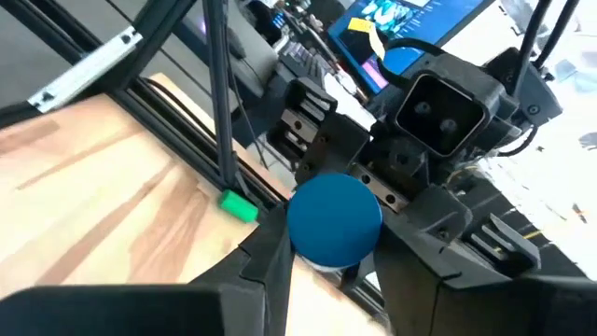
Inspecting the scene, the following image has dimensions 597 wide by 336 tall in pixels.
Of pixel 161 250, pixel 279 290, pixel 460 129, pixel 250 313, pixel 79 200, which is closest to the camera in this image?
pixel 250 313

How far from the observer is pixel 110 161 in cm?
33.1

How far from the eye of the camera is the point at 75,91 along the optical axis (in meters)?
0.340

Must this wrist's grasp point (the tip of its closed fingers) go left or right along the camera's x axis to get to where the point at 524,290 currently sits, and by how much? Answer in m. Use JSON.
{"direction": "right", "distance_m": 0.019}

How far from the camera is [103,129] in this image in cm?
34.8

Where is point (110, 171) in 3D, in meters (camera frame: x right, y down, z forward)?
(-0.209, 0.001, 0.324)

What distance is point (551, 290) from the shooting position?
0.036 meters

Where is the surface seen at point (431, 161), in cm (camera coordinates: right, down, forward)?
(7.8, -0.6, 18.5)

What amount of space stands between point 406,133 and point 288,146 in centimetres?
7.8

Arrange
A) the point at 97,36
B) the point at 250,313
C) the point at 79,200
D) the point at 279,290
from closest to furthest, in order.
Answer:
the point at 250,313 < the point at 279,290 < the point at 79,200 < the point at 97,36

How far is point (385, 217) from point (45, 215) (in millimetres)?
292

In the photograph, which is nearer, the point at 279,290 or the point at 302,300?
the point at 279,290

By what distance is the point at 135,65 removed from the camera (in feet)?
1.293

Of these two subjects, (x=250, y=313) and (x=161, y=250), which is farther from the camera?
(x=161, y=250)

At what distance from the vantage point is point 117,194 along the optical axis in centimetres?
31.4

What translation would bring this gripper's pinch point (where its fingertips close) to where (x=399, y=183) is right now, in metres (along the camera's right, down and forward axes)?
(0.049, -0.010, 0.079)

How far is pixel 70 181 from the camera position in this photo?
0.285 m

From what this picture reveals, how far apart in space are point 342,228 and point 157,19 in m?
0.403

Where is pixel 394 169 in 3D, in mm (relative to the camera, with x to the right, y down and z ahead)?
(56, -1, 189)

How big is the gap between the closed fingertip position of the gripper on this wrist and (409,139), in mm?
102

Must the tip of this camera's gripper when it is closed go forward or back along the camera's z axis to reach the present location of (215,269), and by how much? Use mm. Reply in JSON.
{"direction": "back", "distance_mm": 45}

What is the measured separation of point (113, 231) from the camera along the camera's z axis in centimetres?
28.9

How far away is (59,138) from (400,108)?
0.328 m

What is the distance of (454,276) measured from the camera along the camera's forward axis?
6.0 cm

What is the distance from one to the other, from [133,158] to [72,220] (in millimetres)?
110

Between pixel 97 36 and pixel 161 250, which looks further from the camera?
pixel 97 36

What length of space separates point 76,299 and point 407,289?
0.219 feet
